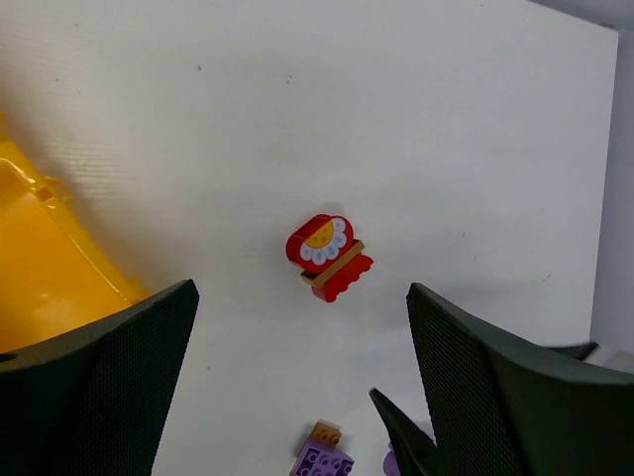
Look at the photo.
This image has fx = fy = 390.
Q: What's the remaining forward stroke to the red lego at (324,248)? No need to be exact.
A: approx. 14 centimeters
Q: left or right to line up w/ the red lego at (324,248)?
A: right
